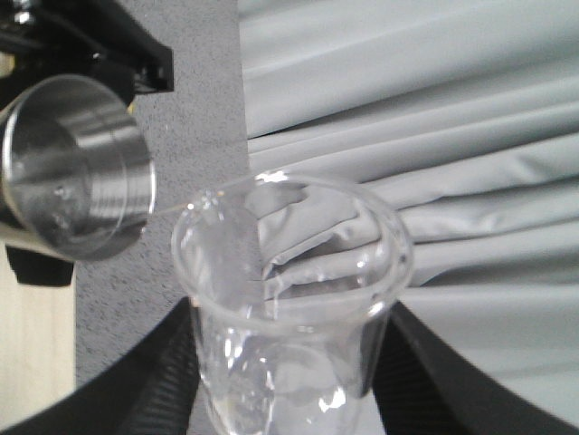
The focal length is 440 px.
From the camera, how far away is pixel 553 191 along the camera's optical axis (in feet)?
1.64

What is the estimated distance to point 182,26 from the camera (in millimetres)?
515

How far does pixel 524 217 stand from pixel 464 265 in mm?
82

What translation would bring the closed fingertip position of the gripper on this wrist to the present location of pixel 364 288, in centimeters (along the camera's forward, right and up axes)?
(2.5, 2.2, 0.6)

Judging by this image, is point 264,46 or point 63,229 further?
point 264,46

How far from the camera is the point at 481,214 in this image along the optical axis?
511 millimetres

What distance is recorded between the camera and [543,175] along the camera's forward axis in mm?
499

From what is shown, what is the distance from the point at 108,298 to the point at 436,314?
35.7 cm

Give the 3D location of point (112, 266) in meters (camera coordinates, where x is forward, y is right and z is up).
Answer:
(0.352, -0.143, -0.046)

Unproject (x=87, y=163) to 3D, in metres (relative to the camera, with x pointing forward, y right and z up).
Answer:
(0.122, -0.056, 0.012)

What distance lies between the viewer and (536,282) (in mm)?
493

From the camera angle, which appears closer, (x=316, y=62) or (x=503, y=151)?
(x=503, y=151)

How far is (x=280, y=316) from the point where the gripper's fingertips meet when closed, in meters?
0.005

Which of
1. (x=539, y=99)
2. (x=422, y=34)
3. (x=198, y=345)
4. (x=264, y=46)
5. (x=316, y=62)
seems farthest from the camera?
(x=264, y=46)

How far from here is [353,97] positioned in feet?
1.98

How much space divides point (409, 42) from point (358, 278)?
20.08 inches

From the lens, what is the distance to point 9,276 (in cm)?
25.2

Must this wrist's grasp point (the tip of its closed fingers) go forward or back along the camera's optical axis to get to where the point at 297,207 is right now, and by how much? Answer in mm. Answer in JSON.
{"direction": "forward", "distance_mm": 30}

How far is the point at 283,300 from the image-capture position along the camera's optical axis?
12.5 centimetres

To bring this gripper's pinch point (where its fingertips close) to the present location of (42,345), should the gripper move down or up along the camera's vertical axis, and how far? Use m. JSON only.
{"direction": "down", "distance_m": 0.049}

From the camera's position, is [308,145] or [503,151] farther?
[308,145]

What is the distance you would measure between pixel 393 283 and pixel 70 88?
0.23 meters

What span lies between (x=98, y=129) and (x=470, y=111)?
0.49 m

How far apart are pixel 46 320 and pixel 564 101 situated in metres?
0.54

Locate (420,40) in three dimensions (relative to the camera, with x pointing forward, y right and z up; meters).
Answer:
(0.573, 0.164, 0.215)

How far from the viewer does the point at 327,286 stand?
0.450 ft

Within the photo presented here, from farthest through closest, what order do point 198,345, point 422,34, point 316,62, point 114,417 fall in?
point 316,62
point 422,34
point 198,345
point 114,417
